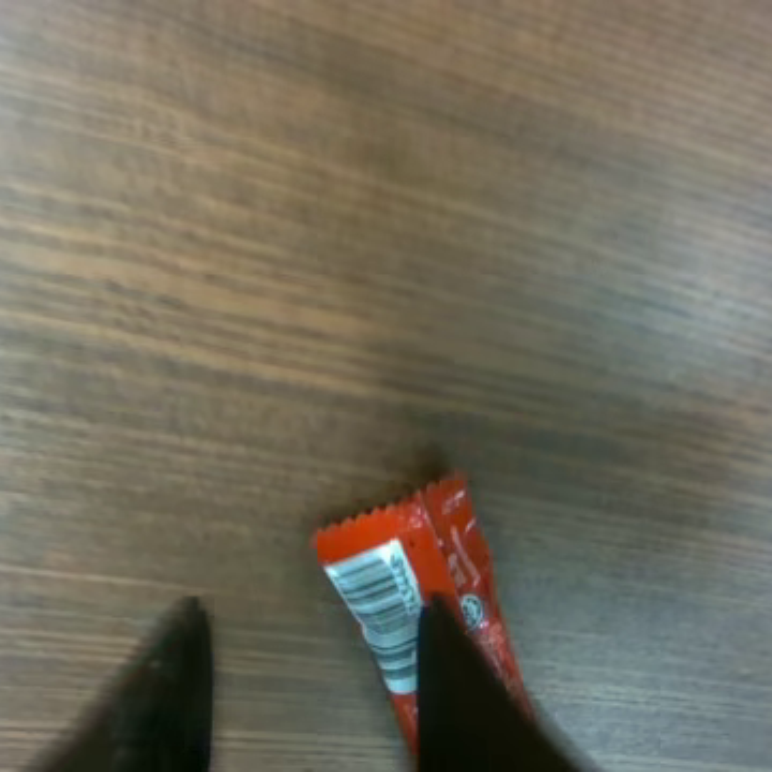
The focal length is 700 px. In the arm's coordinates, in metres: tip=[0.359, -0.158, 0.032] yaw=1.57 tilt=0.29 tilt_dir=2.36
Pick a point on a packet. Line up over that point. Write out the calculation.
Packet: pixel (406, 554)
Spot straight below the gripper: (267, 501)
Gap right in the picture: about 0.026 m
Gap up in the picture: about -0.010 m
Picture right, in the arm's axes = (cos(yaw), sin(yaw)) = (cos(1.57), sin(1.57)) = (0.001, 1.000)
Picture up, in the arm's axes = (-sin(yaw), cos(yaw)) = (-1.000, 0.001)
Move = gap right * picture right + gap up * picture up = 0.026 * (0.001, 1.000) + (-0.010) * (-1.000, 0.001) = (0.010, 0.026) m
Goal = tip + move = (0.359, -0.158) + (0.010, 0.026) = (0.369, -0.132) m
Distance to move = sqrt(0.010^2 + 0.026^2) = 0.028 m
Already lined up (within 0.02 m)? 0.028 >= 0.02, so no
